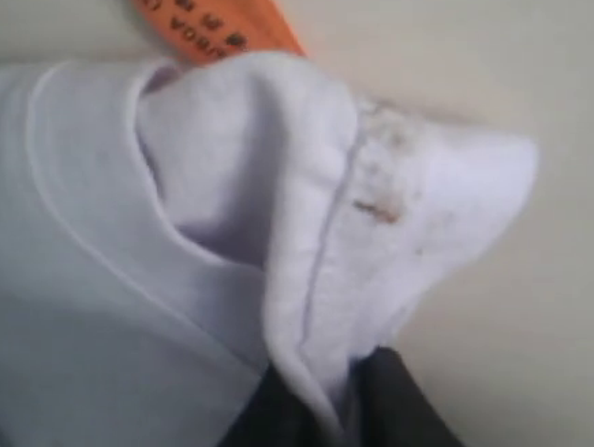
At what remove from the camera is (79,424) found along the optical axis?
0.465 ft

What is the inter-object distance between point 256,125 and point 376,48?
2.2 centimetres

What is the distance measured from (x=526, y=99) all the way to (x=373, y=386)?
0.048 meters

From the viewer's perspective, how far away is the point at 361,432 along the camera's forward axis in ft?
0.335

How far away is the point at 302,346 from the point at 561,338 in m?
0.041

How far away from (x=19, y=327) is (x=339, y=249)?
2.78 inches

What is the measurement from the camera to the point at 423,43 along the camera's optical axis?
98 mm

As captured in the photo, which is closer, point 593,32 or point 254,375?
point 593,32

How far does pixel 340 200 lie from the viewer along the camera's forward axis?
0.103m

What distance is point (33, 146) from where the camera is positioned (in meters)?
0.121

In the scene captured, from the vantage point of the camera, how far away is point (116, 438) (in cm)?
13.9

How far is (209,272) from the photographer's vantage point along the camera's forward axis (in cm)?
11.9

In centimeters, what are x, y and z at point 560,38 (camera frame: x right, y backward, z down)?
(3.6, -9.1, -2.5)

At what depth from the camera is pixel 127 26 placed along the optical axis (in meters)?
0.125

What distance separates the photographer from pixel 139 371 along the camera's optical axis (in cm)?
13.2

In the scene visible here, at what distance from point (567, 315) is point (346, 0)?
0.059m

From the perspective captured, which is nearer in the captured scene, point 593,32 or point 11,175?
point 593,32

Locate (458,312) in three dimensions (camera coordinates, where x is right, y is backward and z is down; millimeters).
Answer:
(28, -114, 15)

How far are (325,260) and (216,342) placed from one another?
3.1cm

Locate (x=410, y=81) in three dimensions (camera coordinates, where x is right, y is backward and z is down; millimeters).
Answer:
(17, -101, -22)
